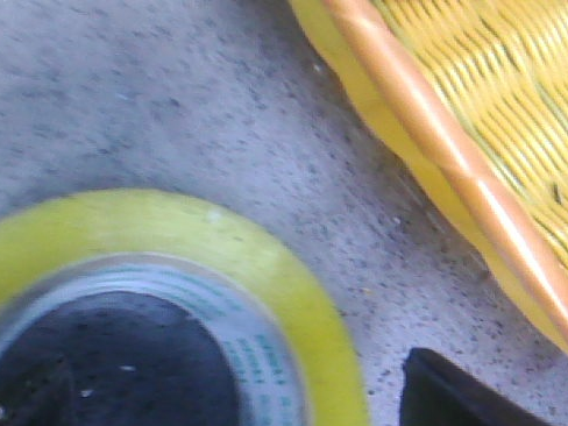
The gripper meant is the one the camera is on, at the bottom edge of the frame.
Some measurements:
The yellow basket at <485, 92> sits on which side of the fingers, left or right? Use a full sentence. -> Aligning the TCP with the yellow basket at <485, 92> requires a shift to the right.
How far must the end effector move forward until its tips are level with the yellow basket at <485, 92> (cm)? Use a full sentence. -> Along the tool axis, the yellow basket at <485, 92> sits beyond the tool tip by 10.3 centimetres.
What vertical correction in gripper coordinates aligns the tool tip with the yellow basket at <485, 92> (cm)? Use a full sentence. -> The TCP, moving up or down in the gripper frame to center on the yellow basket at <485, 92>, needs to go 5.5 centimetres up.
